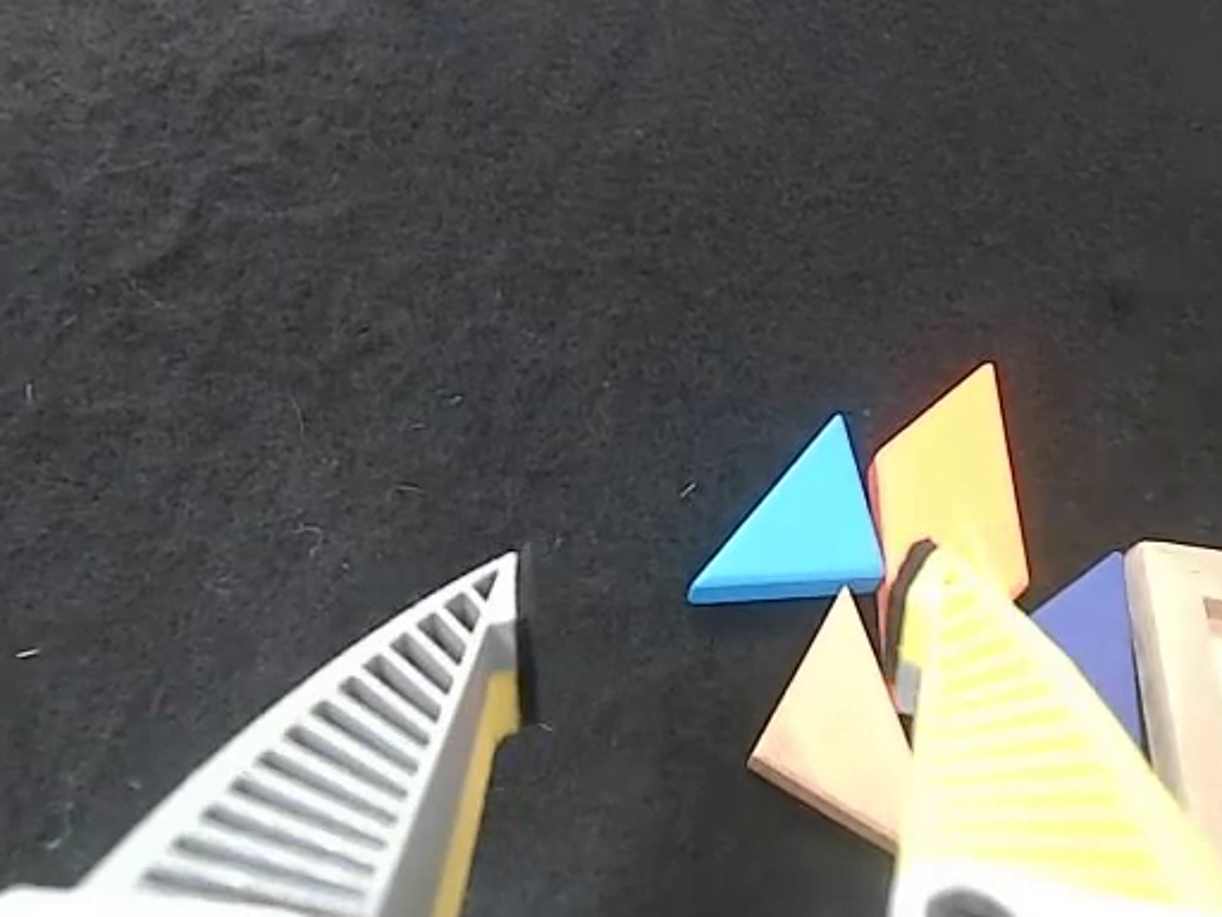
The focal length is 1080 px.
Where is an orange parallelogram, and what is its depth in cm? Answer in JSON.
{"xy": [958, 481], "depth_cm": 19.7}
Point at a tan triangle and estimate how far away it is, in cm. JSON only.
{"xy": [838, 719], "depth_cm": 17.4}
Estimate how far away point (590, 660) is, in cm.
18.4
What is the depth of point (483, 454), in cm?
20.3
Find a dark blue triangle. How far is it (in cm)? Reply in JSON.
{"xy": [1091, 638], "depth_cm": 18.5}
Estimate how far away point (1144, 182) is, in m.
0.254
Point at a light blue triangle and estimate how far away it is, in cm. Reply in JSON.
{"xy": [795, 533], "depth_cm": 18.9}
